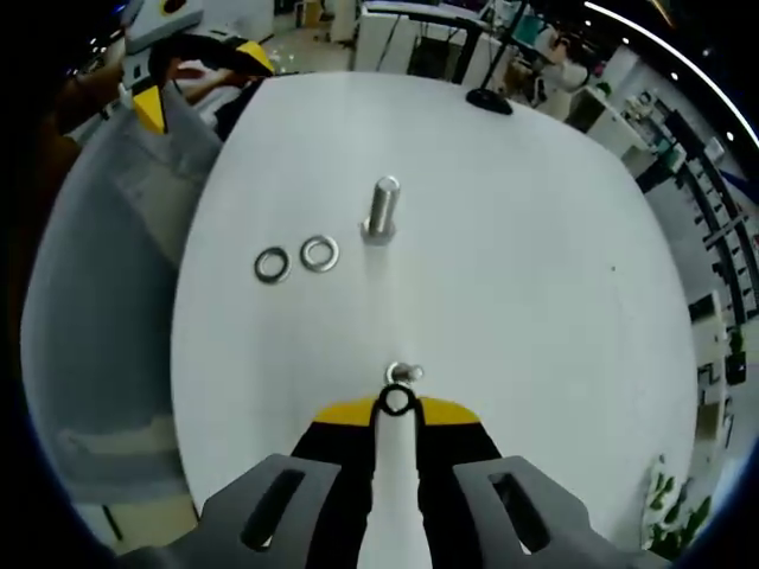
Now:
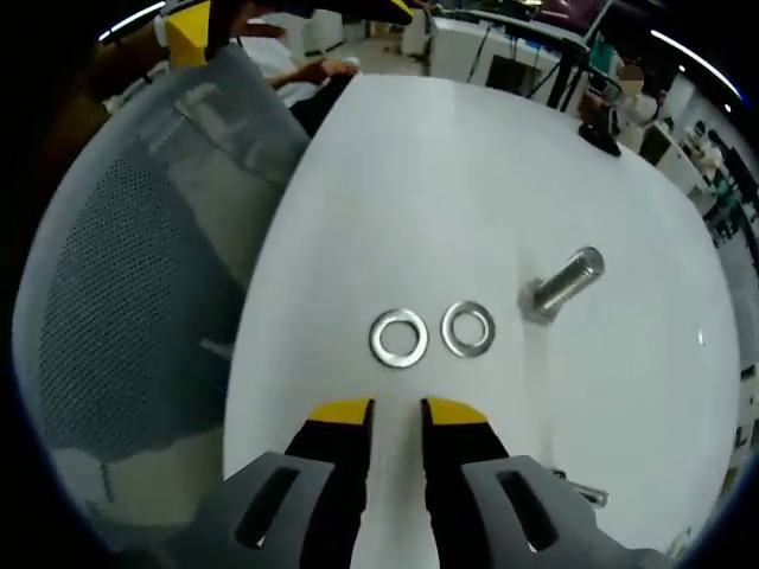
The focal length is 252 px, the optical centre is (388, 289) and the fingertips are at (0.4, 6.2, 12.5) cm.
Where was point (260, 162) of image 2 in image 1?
[191, 166]
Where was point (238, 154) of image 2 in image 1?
[172, 164]
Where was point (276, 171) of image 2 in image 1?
[201, 174]
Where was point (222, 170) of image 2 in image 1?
[160, 178]
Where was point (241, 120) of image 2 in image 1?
[171, 137]
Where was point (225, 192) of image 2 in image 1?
[163, 196]
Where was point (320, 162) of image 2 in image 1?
[231, 167]
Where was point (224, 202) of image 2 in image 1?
[163, 204]
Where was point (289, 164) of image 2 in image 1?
[207, 170]
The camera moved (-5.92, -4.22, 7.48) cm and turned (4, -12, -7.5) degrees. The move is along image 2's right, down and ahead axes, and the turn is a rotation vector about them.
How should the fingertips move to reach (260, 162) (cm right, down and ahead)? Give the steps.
Same point in image 1: (191, 166)
Lens distortion: too large to triangulate
Estimated depth ≈ 21.3 cm
Right of the camera ≈ -13.3 cm
Down from the camera ≈ -13.1 cm
From the fingertips = (right, down, depth) - fingertips = (-13.3, -13.1, 21.3) - (0.4, 6.2, 12.5) = (-13.7, -19.3, 8.8) cm
Between the fingers? no
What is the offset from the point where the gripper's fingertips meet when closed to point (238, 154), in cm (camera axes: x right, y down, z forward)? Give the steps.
Same point in image 1: (172, 164)
Lens distortion: too large to triangulate
Estimated depth ≈ 18.5 cm
Right of the camera ≈ -14.4 cm
Down from the camera ≈ -13.0 cm
From the fingertips = (right, down, depth) - fingertips = (-14.4, -13.0, 18.5) - (0.4, 6.2, 12.5) = (-14.8, -19.2, 6.0) cm
Between the fingers? no
